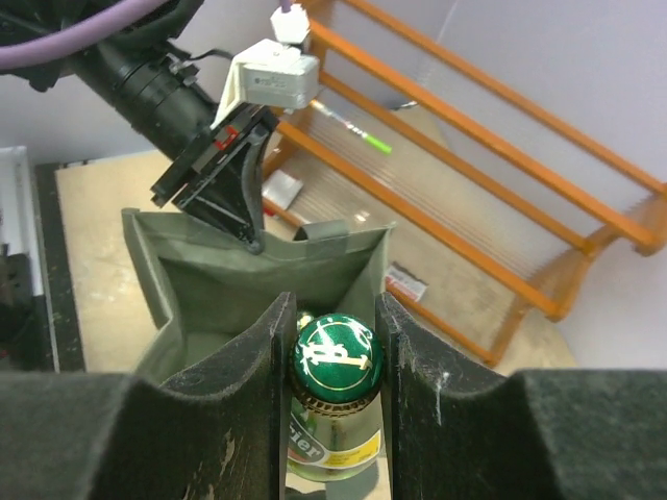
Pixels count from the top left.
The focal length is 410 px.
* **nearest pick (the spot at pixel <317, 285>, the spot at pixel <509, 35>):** the spot at pixel <317, 285>
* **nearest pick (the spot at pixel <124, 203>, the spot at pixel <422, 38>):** the spot at pixel <422, 38>
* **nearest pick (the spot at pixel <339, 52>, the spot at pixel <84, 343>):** the spot at pixel <339, 52>
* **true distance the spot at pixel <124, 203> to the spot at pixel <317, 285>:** 40.5 centimeters
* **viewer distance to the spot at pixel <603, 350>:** 62.9 centimeters
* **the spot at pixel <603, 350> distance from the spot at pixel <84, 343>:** 76.3 centimeters
